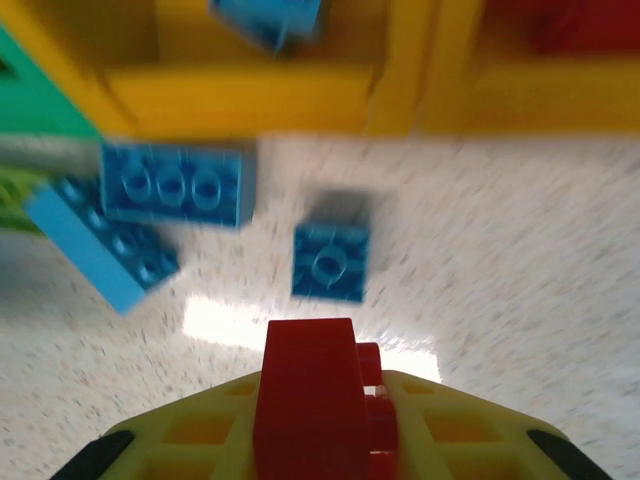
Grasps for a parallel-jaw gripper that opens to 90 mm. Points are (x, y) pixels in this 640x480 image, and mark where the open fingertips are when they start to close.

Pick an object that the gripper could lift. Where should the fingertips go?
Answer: [[278, 250], [393, 259]]

